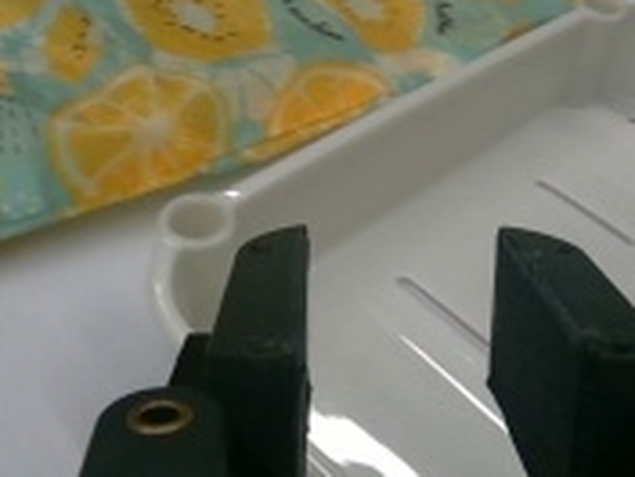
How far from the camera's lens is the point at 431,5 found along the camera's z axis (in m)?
0.273

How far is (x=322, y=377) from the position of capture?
190 millimetres

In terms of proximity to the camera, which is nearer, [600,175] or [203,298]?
[203,298]

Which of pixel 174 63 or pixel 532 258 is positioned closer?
pixel 532 258

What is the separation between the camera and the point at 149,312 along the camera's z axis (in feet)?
0.660

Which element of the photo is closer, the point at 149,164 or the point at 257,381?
the point at 257,381

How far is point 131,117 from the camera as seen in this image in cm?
21.0

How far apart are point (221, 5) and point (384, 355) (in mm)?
123

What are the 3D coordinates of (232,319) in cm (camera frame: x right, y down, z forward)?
(-0.9, 0.8, 8.1)

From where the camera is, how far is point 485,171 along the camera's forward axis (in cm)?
24.6

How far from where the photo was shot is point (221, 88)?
8.71 inches

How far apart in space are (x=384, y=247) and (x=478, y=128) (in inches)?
2.00

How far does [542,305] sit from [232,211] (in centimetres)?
10.4

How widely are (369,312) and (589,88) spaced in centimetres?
12.5

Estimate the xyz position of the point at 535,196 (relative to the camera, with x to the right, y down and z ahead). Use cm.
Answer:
(6.8, -1.3, 24.1)

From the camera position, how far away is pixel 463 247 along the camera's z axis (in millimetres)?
223

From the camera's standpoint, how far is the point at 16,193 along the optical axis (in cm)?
19.7

